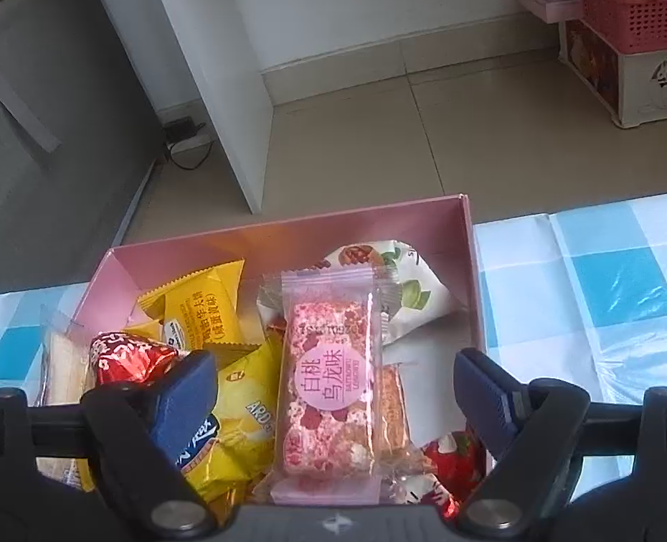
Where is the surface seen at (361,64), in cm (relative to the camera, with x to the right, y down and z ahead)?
(6.6, -47.6, 117.1)

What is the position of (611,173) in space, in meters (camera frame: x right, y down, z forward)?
(0.472, -0.159, 0.808)

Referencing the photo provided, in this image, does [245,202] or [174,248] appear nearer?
[174,248]

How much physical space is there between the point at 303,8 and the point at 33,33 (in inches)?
23.61

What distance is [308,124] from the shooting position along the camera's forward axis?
1138 millimetres

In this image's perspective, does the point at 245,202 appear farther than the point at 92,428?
Yes

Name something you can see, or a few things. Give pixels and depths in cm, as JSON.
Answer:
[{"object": "pink box", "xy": [290, 241], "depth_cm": 33.8}, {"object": "yellow packets", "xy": [200, 314], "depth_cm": 29.4}, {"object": "pink wrapped bar", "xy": [333, 379], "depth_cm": 19.5}, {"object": "red snack packet", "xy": [125, 357], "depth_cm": 24.1}]

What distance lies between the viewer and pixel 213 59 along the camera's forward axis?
83.7 cm

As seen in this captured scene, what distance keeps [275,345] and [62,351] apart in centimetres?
13.9

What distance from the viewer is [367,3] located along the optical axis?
107.9cm

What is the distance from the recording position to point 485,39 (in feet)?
3.70

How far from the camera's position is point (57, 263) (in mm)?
740

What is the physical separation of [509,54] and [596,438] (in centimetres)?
124.9

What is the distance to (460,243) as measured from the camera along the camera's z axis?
31.5 centimetres

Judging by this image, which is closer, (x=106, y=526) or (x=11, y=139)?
(x=106, y=526)

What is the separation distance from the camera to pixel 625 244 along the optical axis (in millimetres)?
302

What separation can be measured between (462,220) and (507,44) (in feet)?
3.38

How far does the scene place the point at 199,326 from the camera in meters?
0.29
